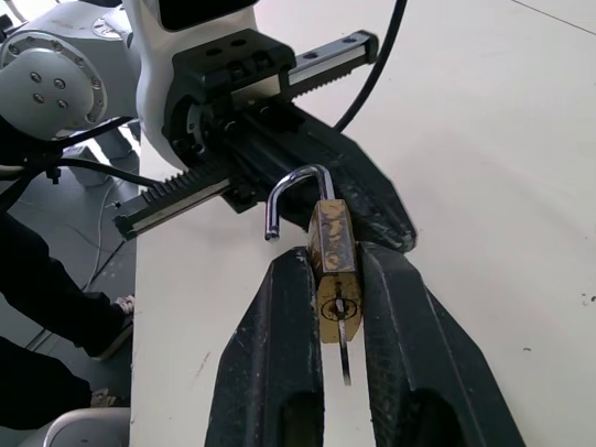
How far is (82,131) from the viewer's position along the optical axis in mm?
243

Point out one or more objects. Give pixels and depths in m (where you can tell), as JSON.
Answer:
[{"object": "brass padlock", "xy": [334, 258], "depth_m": 0.089}, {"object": "thin silver key", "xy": [346, 363]}]

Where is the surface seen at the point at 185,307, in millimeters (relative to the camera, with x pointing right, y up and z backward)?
(-65, -49, -252)

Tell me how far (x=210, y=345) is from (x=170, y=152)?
0.110 metres

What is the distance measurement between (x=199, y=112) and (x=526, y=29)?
284 mm

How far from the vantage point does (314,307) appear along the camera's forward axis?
7.4 cm

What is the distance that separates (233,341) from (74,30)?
197 millimetres

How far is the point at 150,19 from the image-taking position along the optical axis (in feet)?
0.476

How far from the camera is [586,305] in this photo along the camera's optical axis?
0.183 meters

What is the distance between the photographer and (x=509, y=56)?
307 millimetres

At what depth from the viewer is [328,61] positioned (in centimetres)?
17.6

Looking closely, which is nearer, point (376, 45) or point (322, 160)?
point (322, 160)

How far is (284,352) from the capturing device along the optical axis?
0.065 metres

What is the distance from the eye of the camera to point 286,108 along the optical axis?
6.25 inches

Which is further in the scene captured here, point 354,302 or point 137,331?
point 137,331

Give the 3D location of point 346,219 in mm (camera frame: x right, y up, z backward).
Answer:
(11, 1, -96)

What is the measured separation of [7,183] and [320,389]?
28.0 centimetres

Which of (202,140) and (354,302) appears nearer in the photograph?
(354,302)
